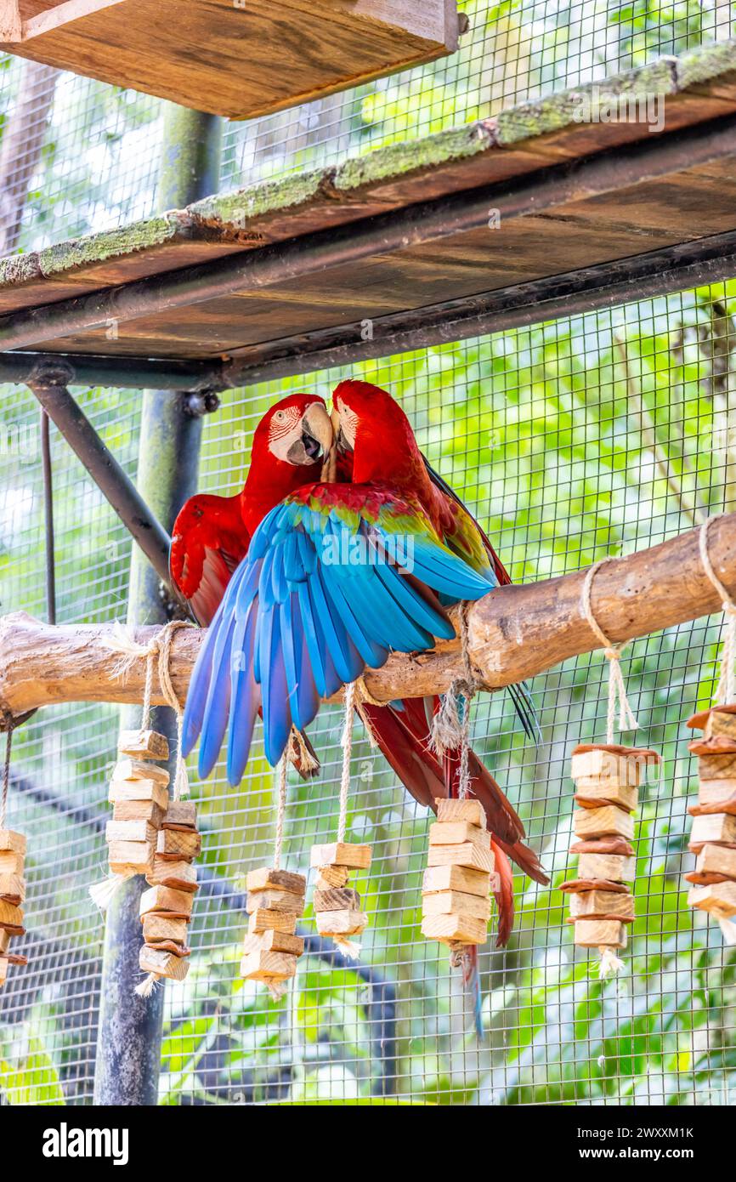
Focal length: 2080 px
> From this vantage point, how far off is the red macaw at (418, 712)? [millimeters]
2774 millimeters.
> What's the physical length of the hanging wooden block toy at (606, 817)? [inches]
18 inches.
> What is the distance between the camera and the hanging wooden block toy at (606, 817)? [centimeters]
221 centimeters.
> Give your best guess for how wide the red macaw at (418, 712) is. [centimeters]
26 centimeters.
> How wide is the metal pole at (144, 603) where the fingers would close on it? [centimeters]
8 centimeters.
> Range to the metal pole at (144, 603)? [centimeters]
327 centimeters.
